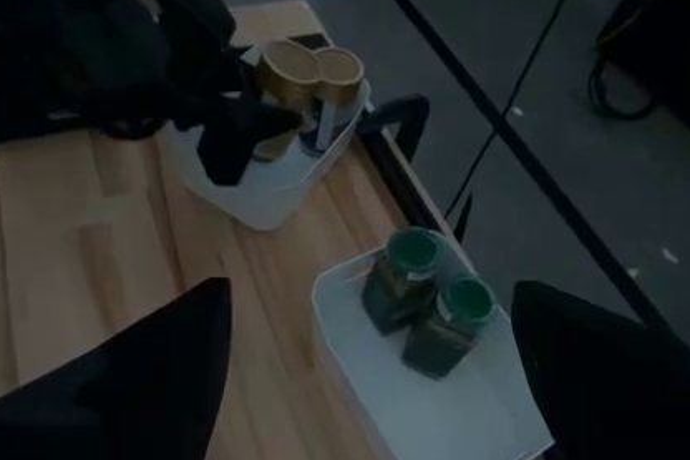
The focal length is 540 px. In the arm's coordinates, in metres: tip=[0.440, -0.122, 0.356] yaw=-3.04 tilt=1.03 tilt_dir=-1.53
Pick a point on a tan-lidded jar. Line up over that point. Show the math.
Tan-lidded jar: pixel (286, 70)
Where the gripper would land: below the picture
Offset right in the picture ≈ -0.026 m
Offset up in the picture ≈ 0.326 m
Picture right, in the arm's axes = (cos(yaw), sin(yaw)) = (cos(-3.04), sin(-3.04)) = (-0.995, -0.101)
Picture up, in the arm's axes = (-sin(yaw), cos(yaw)) = (0.101, -0.995)
Move = offset right × picture right + offset up × picture up = -0.026 × (-0.995, -0.101) + 0.326 × (0.101, -0.995) = (0.059, -0.322) m
New position = tip + move = (0.440, -0.122) + (0.059, -0.322) = (0.499, -0.444) m
Distance to move = √(0.059² + (-0.322)²) = 0.327 m
Already lined up (within 0.02 m)? 0.327 ≥ 0.02, so no
